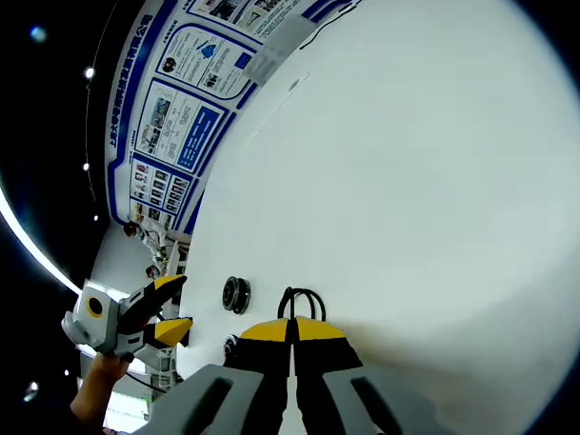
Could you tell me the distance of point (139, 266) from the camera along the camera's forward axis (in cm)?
321.3

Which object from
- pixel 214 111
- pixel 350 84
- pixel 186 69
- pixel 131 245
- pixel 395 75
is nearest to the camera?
pixel 395 75

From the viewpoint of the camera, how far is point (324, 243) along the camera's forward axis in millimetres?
149

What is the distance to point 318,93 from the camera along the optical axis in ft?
0.873

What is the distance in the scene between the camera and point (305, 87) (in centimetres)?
33.1

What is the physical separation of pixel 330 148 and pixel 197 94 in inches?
90.90

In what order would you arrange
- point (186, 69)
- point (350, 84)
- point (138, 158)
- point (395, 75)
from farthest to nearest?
point (138, 158)
point (186, 69)
point (350, 84)
point (395, 75)

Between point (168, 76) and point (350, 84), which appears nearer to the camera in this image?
point (350, 84)

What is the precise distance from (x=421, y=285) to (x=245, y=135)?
647 mm

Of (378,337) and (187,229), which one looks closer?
(378,337)

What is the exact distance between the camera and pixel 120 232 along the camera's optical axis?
324.7cm

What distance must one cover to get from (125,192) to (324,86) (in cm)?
386.8

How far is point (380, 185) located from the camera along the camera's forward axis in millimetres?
123

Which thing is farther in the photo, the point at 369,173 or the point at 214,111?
the point at 214,111

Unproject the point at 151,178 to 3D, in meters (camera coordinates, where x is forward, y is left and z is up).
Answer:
(2.593, 2.171, 0.629)

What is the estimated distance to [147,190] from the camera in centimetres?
275.8

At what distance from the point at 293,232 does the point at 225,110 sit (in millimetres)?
2321

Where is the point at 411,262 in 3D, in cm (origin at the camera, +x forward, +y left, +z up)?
(8.9, -6.3, -2.3)

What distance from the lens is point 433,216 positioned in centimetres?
8.6

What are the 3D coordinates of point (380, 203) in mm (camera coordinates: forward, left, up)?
(119, -57, 9)

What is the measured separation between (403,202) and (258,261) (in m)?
0.167

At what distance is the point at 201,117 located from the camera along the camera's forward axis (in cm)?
201.4

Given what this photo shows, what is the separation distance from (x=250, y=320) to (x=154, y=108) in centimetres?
263.9
